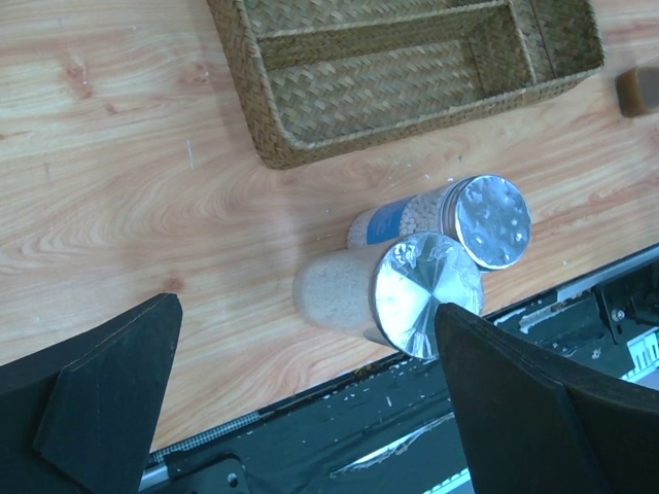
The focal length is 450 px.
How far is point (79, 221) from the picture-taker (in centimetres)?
31.4

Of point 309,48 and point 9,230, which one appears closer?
point 9,230

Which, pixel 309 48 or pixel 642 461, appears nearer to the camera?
pixel 642 461

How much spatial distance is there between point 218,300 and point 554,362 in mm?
287

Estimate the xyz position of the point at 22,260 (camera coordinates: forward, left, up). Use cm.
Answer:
(29.9, 21.6, -1.0)

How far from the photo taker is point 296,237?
375mm

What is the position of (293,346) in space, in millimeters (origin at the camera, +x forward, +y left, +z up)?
(367, 30, -82)

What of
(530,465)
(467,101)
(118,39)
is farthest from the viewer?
(467,101)

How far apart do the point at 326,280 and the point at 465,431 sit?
0.196 meters

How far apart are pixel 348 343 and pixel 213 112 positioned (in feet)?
0.734

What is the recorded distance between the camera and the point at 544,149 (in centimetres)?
48.7

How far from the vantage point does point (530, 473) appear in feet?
0.284

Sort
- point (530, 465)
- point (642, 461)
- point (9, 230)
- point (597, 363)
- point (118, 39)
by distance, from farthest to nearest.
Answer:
1. point (597, 363)
2. point (118, 39)
3. point (9, 230)
4. point (530, 465)
5. point (642, 461)

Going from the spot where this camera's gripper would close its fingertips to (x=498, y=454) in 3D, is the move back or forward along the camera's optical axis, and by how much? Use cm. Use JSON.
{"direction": "back", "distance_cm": 4.8}

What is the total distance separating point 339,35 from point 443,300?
231mm

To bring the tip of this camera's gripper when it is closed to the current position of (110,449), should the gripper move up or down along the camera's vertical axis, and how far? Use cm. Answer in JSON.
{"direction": "down", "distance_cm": 2.6}

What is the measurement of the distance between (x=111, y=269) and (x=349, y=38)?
26.1cm

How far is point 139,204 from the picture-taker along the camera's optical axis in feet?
1.086

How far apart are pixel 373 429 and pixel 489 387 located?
0.308 m

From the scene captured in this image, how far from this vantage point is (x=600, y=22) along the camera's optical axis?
1.760ft

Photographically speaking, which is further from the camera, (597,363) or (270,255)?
(597,363)

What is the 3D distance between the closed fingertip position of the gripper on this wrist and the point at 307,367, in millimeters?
236

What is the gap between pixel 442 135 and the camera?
440 mm

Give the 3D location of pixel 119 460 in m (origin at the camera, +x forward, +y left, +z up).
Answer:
(0.102, 0.050, -0.051)

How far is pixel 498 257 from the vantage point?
0.264 metres

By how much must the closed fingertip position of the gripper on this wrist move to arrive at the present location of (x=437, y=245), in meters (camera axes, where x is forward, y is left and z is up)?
(0.094, -0.066, 0.021)

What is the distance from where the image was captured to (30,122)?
0.307m
